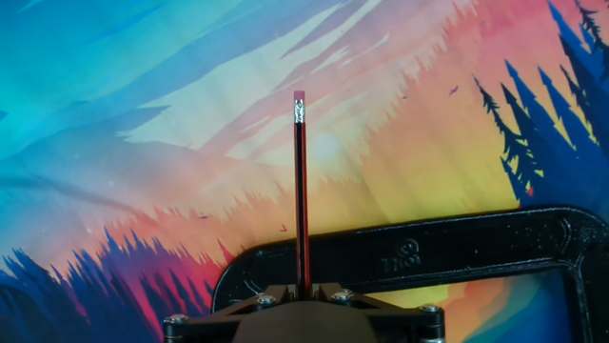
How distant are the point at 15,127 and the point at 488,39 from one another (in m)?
0.36

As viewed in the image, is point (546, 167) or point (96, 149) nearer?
point (546, 167)

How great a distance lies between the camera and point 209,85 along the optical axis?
0.32 meters

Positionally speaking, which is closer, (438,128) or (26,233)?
(438,128)

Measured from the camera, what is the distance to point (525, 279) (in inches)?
12.63

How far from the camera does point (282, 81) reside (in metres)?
0.32

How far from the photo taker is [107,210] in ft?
1.10

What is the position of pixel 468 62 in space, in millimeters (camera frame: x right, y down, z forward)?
(114, -81, 306)

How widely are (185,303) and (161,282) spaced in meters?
0.03

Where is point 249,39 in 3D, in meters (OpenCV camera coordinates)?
(-0.043, -0.101, 0.316)

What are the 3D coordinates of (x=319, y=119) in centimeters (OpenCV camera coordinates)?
(0.8, -4.3, 31.8)

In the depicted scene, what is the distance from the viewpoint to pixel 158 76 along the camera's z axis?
324 mm

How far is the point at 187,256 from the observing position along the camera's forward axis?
0.33 m

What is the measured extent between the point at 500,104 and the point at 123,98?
0.28 meters

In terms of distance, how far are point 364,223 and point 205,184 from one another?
4.93 inches

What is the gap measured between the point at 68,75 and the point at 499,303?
368 millimetres

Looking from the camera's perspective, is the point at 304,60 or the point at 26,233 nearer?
the point at 304,60

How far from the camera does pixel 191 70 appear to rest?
321 mm

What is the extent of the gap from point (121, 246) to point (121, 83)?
12.5cm

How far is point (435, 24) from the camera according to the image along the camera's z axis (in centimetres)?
30.5

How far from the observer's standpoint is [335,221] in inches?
12.79
